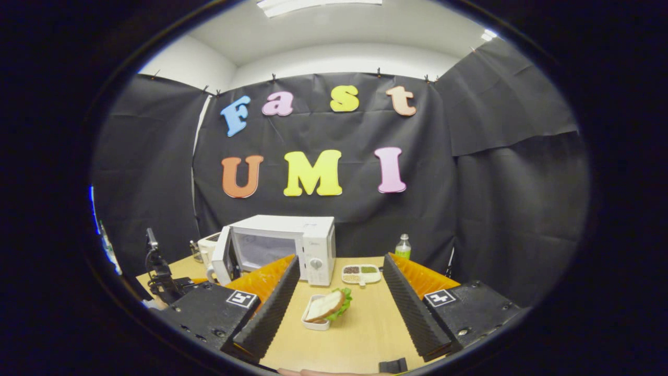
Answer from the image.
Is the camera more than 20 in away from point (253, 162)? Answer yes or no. Yes
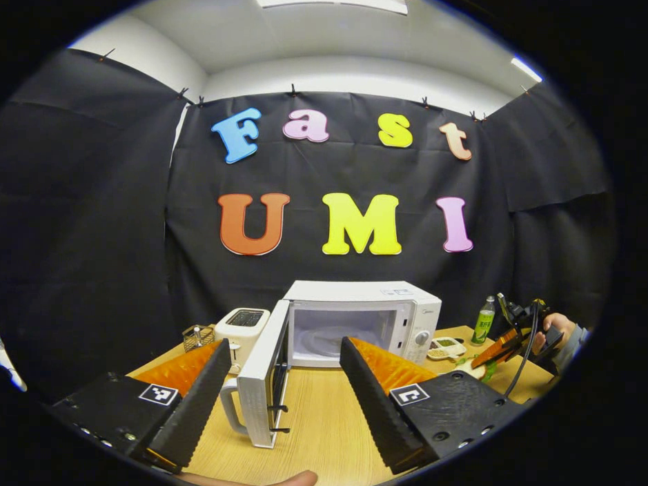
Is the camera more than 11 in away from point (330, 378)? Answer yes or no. Yes
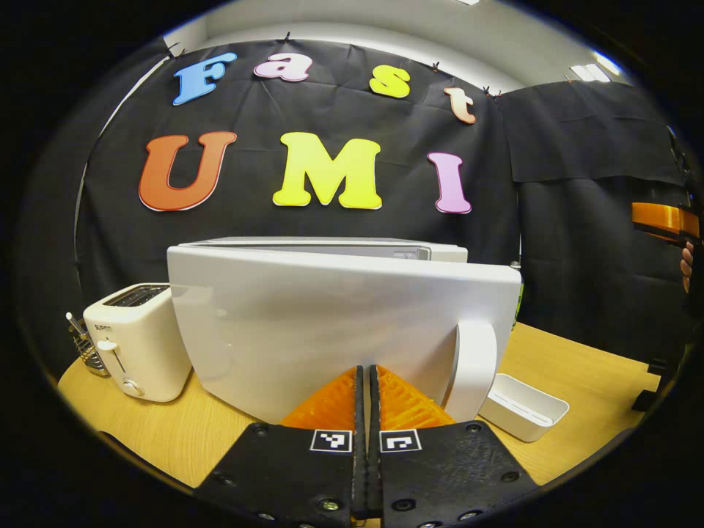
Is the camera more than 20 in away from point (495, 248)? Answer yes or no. Yes
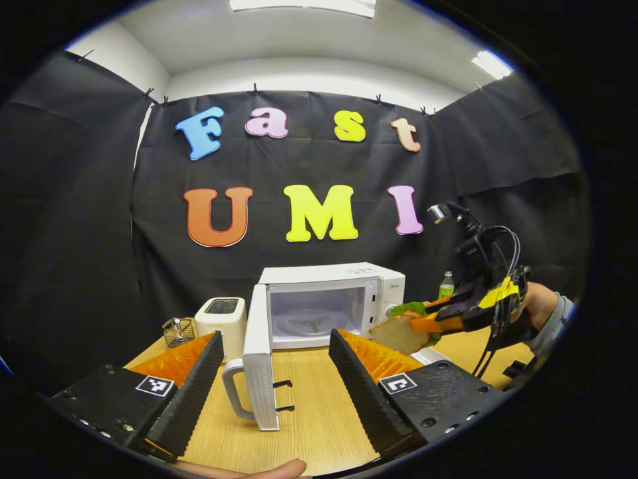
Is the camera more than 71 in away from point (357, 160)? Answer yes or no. No
